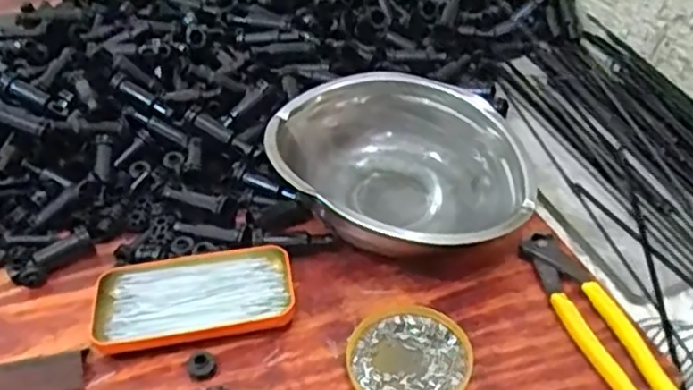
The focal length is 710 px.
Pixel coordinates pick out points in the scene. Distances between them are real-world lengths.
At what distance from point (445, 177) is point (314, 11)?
285 mm

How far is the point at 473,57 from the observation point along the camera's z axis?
2.557 feet

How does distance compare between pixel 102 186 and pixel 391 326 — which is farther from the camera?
pixel 102 186

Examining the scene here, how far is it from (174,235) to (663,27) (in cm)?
52.4

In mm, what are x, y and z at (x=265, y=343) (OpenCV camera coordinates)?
(-58, 106, 504)

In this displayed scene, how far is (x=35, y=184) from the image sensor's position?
0.60 metres

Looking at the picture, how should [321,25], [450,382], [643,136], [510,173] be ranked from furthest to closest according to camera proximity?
[321,25]
[643,136]
[510,173]
[450,382]

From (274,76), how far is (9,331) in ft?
1.08

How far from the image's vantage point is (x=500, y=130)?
58.1cm

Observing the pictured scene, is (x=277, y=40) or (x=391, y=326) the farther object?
(x=277, y=40)

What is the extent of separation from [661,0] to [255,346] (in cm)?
52.8

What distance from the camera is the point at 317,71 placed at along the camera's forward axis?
2.340ft

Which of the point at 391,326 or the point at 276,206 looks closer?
the point at 391,326

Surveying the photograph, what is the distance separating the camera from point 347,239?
1.885ft

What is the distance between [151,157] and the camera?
0.65 meters

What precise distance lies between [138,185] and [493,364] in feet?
1.11

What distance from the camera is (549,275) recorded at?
0.54 m

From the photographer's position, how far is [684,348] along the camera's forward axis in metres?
0.50

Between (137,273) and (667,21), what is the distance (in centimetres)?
56.2

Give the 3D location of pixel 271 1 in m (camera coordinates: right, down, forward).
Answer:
(-0.087, -0.222, 0.813)

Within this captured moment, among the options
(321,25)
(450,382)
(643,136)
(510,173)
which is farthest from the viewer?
(321,25)

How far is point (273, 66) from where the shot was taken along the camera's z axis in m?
0.71

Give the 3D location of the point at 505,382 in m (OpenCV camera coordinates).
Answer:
(0.106, 0.126, 0.476)
